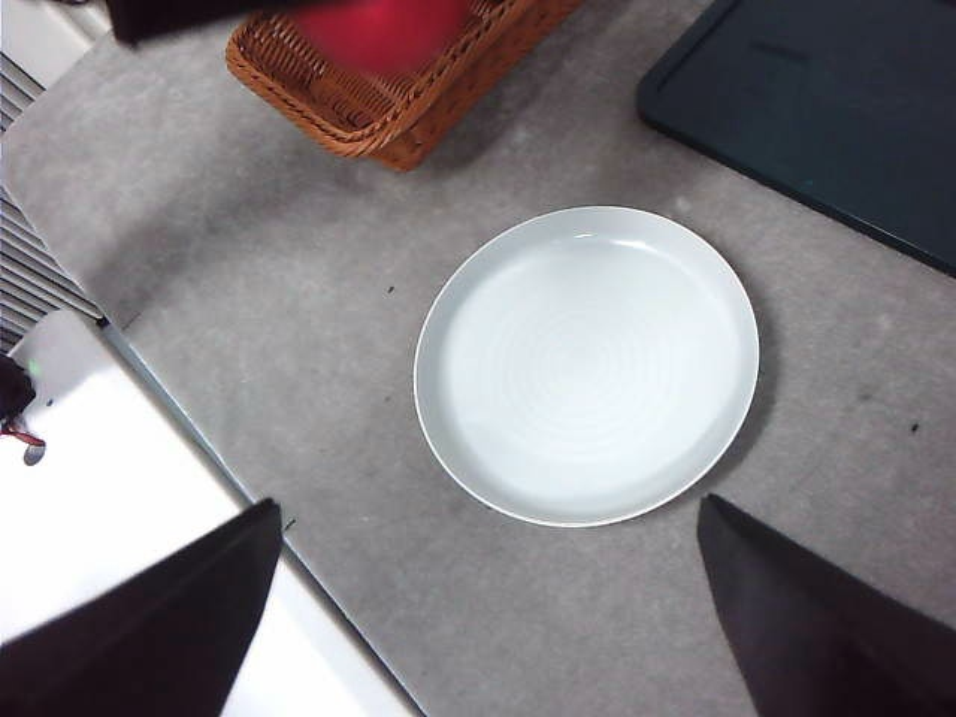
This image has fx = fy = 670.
**Question:** How wide must the gripper open to fit around the plate at column 587, row 366? Answer in meters.
**Answer:** Approx. 0.185 m.

**Question:** What's the camera depth reading for the plate at column 587, row 366? Answer in meters.
**Answer:** Approx. 0.372 m.

